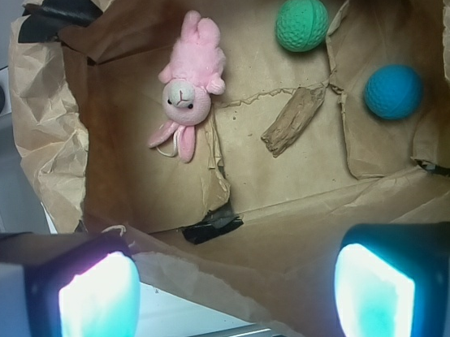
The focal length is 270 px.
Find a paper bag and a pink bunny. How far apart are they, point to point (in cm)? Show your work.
Paper bag: pixel (418, 34), depth ≈ 19.0 cm
Pink bunny: pixel (192, 73), depth ≈ 19.0 cm
Offset across the image ≈ 17.3 cm
Depth offset = 19.0 − 19.0 = 0.0 cm
Straight-line distance = √(offset across the image² + depth offset²) = √(17.3² + 0.0²) = 17.3 cm
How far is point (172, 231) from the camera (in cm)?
22.6
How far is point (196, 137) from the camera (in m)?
0.22
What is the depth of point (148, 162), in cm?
22.6
